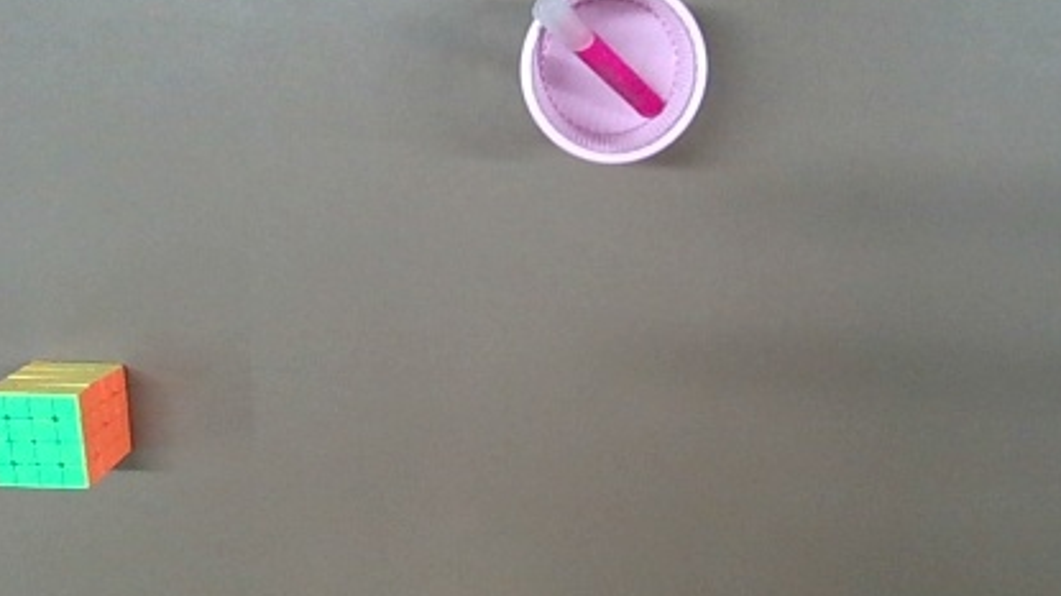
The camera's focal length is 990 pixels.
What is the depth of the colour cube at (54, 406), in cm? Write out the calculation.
True size: about 7.7 cm
Edges: (54, 361), (54, 487)
Size in pixels = 487 - 361 = 126 px
Depth = focal length * true size / size in pixels = 990 * 7.7 / 126 = 60.5 cm
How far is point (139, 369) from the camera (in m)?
0.621
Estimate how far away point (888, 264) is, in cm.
59.0
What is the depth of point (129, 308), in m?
0.611
